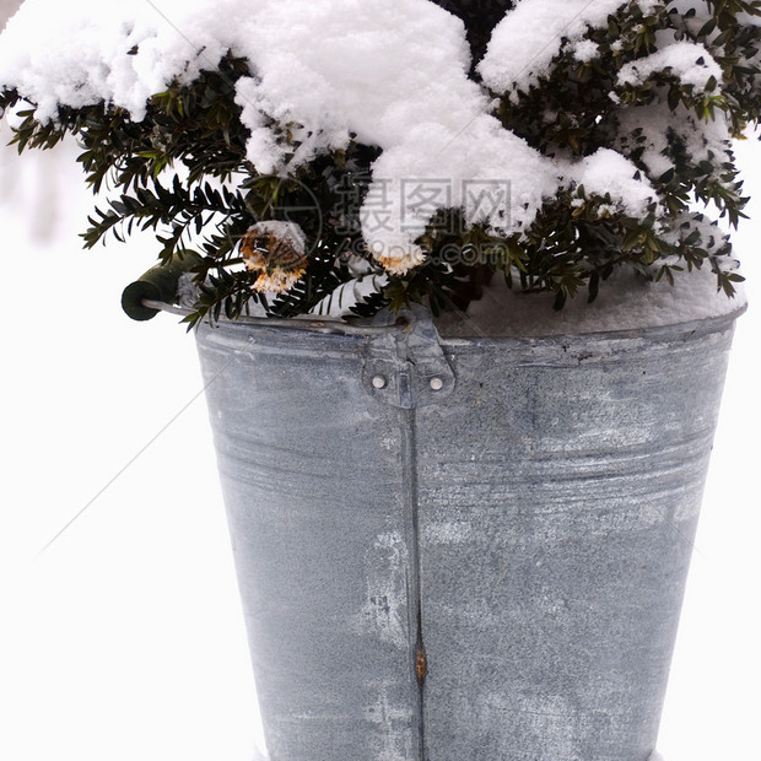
**Question:** Estimate the actual length of the metal bucket rim. I need it in inches.
**Answer:** 11.1

**Question:** From the camera, how far is the galvanized metal bucket at (458, 562), in inches?
**Answer:** 40.8

**Question:** Say the depth of the dark green foliage at (550, 113). I need it in inches.
**Answer:** 38.9

**Question:** distance from camera to the vertical seam on bucket at (416, 624), in inches?
**Answer:** 41.2

**Question:** camera to the metal bucket rim distance pls
I need it in inches.
**Answer:** 39.6

